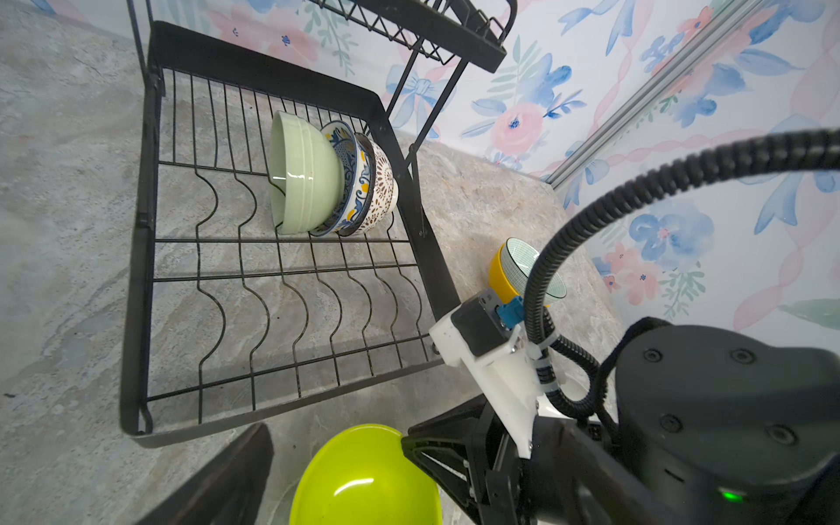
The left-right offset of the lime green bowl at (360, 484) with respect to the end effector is 0.046 metres to the left.
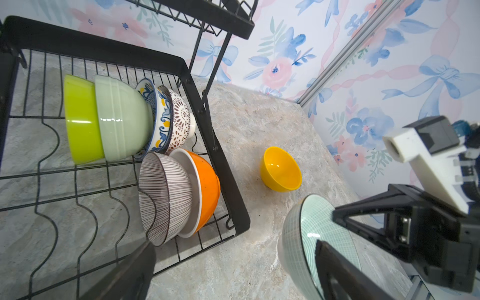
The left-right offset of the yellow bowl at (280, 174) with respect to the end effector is 0.114 metres to the right.
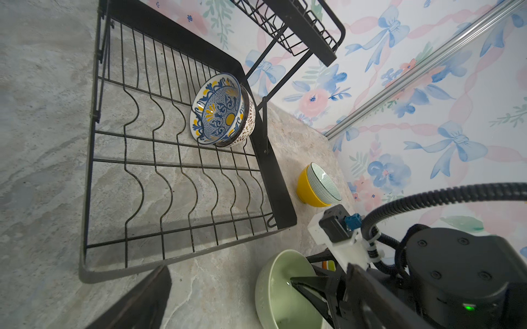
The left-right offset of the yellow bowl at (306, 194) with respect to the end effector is 0.114 metres to the right.
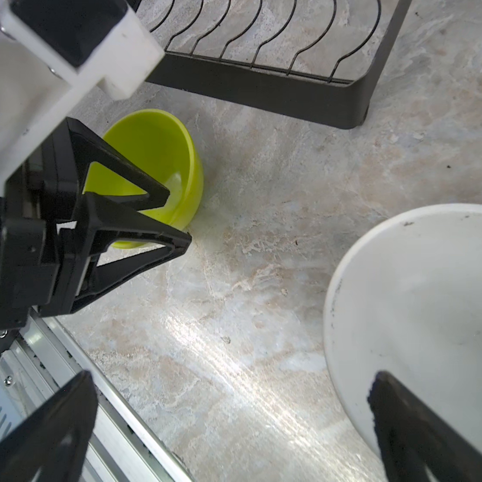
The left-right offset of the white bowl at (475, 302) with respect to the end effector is 0.155 metres to the right.
